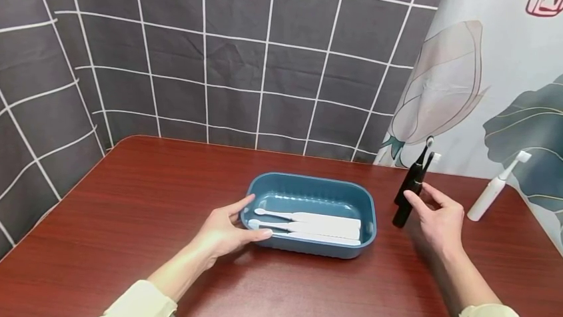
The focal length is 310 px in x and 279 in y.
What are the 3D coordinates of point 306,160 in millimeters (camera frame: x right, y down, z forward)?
(63, 5, 794)

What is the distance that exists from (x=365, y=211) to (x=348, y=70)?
1.058ft

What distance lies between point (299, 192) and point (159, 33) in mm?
456

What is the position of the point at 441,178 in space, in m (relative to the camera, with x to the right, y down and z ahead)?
(0.402, 0.055, 0.773)

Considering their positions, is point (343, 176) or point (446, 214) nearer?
point (446, 214)

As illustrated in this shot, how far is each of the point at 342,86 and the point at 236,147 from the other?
0.32m

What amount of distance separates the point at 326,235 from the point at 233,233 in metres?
0.19

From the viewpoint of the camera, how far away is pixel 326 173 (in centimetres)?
76.1

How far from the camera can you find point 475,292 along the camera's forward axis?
455mm

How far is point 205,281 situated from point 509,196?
70.9cm

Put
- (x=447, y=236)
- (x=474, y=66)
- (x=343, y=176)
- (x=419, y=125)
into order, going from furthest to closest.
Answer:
(x=343, y=176), (x=419, y=125), (x=474, y=66), (x=447, y=236)

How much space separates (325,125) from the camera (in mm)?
738

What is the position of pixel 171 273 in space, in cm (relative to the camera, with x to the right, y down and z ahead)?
(-14.1, 16.4, 43.2)

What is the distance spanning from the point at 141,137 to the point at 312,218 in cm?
48.6

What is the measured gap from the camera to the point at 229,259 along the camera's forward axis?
1.894 ft

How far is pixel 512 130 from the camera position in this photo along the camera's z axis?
691mm

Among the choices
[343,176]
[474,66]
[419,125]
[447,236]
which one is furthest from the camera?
[343,176]

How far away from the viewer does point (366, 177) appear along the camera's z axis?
759 millimetres

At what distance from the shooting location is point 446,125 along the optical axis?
2.230 ft

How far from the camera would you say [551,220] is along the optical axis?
25.73 inches

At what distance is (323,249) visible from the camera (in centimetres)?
56.4

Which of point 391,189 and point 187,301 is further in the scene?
point 391,189

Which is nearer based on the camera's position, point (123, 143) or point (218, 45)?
point (218, 45)
